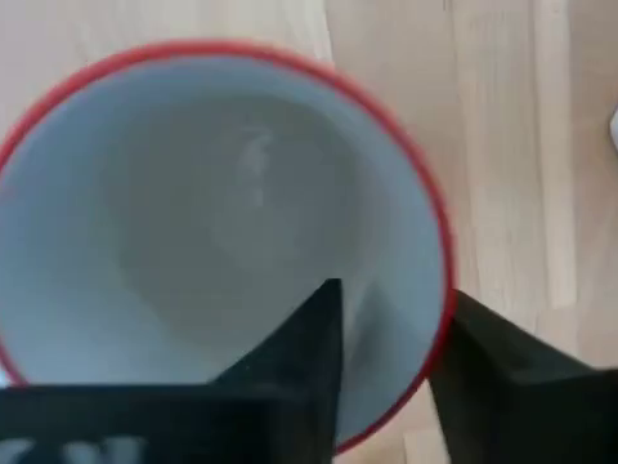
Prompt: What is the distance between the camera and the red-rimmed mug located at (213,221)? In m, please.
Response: ~0.15 meters

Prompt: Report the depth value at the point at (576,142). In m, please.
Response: ~0.16 meters

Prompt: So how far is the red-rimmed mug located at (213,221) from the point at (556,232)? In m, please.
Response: ~0.14 meters

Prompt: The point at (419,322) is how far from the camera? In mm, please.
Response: ~88 millimeters

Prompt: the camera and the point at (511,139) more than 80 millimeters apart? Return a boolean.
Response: true

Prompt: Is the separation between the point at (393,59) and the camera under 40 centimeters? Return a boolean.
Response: true

